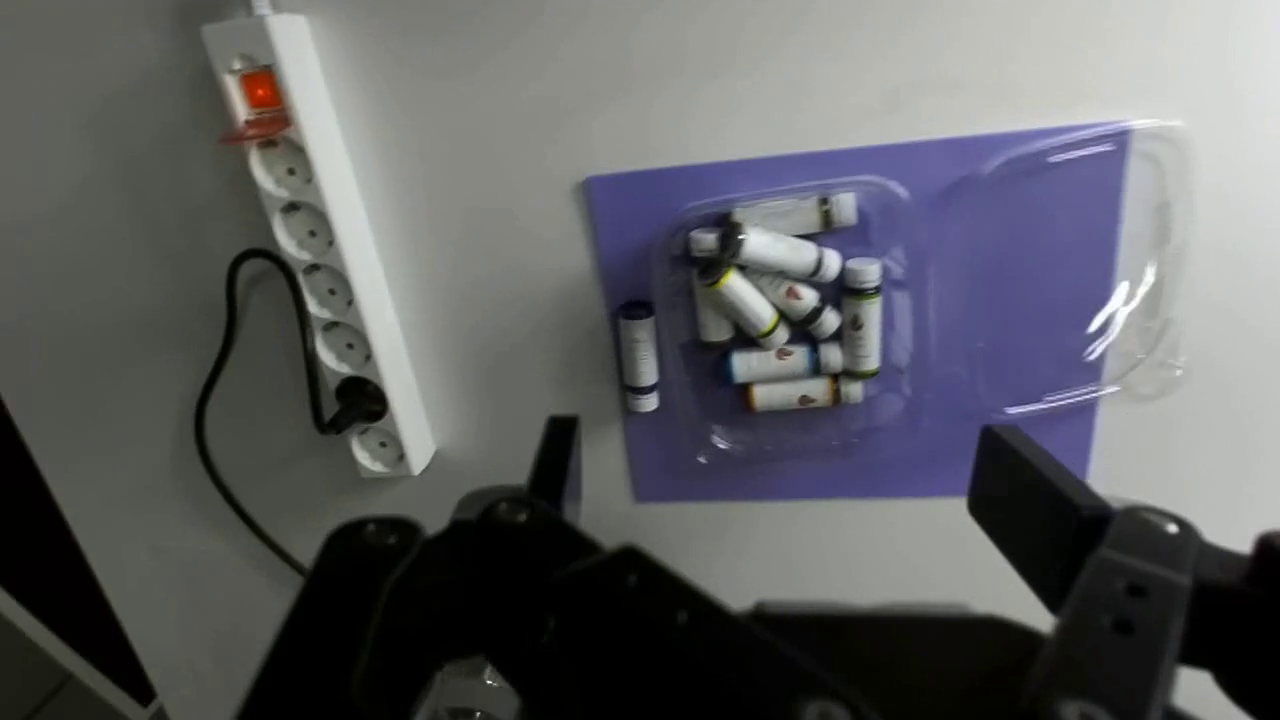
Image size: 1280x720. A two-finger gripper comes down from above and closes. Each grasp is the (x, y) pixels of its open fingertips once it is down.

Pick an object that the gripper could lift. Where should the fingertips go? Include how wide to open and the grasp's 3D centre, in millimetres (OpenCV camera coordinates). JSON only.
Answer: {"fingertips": [[611, 354], [673, 350]], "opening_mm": 45, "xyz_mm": [-2, -8, 526]}

